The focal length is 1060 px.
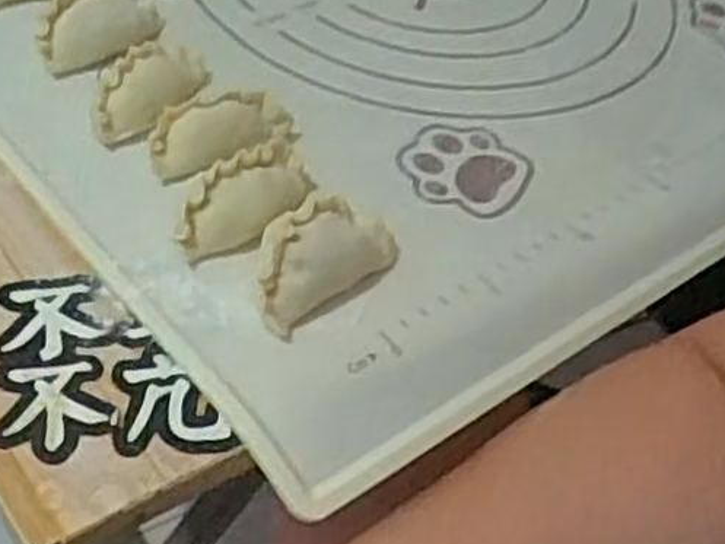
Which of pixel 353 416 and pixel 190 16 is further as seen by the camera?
pixel 190 16

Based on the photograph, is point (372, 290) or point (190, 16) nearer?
point (372, 290)

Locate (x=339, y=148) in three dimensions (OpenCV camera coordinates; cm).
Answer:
(-1.0, -4.7, 41.5)

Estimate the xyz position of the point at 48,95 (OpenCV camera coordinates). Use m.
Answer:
(-0.126, -0.072, 0.419)

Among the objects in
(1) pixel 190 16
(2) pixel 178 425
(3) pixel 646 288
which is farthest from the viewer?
(1) pixel 190 16

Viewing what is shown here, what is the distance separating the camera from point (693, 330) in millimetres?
385

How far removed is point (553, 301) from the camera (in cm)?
38.8

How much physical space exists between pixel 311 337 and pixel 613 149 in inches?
6.52

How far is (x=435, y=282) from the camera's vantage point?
1.229ft

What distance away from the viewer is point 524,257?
39.5 cm

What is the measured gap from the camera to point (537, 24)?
0.50 meters

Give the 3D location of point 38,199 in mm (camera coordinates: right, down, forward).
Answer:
(-115, -27, 369)

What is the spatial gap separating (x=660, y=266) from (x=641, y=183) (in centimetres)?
3.8

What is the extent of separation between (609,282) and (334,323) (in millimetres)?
107

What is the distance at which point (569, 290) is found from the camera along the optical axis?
392 millimetres

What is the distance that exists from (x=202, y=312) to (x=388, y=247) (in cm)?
7.0

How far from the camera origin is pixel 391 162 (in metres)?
0.42

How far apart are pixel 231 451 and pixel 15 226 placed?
4.56 inches

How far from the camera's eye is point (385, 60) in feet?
1.52

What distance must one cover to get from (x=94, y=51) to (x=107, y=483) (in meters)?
0.20

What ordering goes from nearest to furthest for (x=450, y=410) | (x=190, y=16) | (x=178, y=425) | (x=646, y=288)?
1. (x=178, y=425)
2. (x=450, y=410)
3. (x=646, y=288)
4. (x=190, y=16)

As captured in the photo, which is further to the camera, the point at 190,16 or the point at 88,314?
the point at 190,16

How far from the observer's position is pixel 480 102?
0.46 metres
